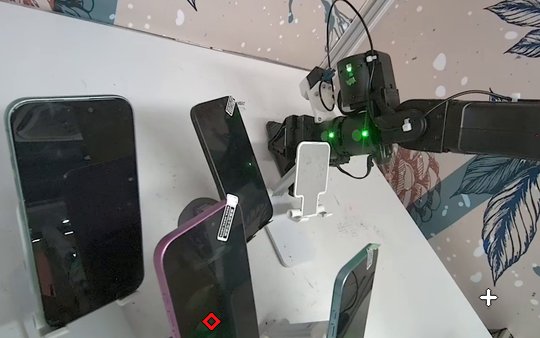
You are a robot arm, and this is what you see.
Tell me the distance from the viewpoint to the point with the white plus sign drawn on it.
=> 0.675 m.
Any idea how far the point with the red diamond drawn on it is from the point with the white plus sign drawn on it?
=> 0.702 m.
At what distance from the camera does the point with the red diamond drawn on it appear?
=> 0.223 m.
